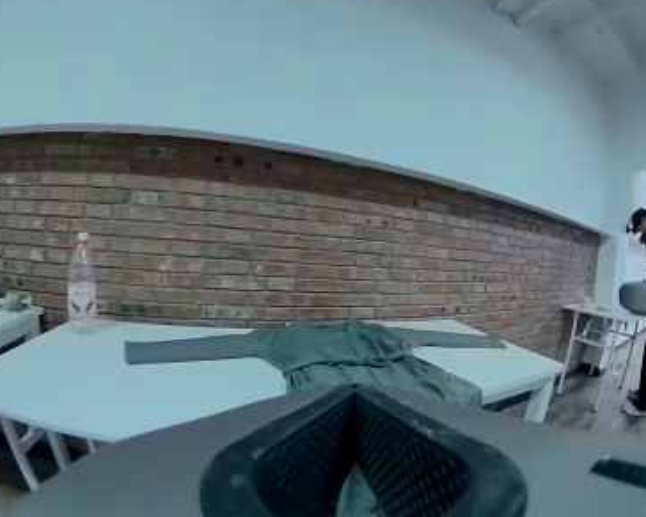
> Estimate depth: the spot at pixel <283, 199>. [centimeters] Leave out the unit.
104.7
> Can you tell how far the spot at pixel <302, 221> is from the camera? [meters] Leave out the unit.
1.074
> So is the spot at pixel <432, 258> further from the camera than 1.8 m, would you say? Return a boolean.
False
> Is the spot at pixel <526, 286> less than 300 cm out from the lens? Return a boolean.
True
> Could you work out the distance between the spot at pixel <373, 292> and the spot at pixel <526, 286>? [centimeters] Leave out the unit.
117.3
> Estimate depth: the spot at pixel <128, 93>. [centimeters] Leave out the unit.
73.6
